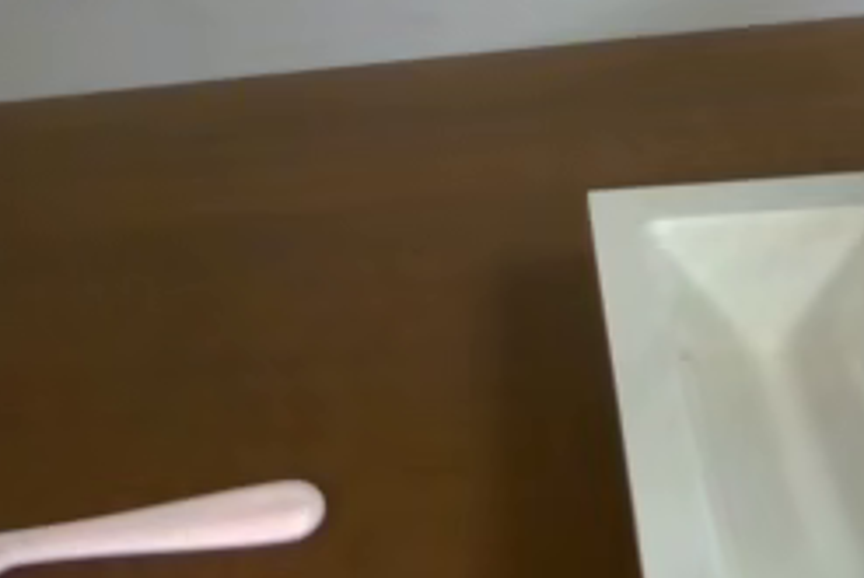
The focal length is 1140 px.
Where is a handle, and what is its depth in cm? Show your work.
Position in the image: (260, 516)
Opposite edges: (7, 557), (324, 504)
Span in the image = √((324 - 7)² + (557 - 504)²) = 321 px
Physical span ≈ 9.3 cm
Depth = focal length × physical span / span in the image = 1140 × 9.3 / 321 = 33.0 cm
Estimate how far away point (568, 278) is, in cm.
42.0
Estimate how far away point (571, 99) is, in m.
0.545
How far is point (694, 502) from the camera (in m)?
0.253
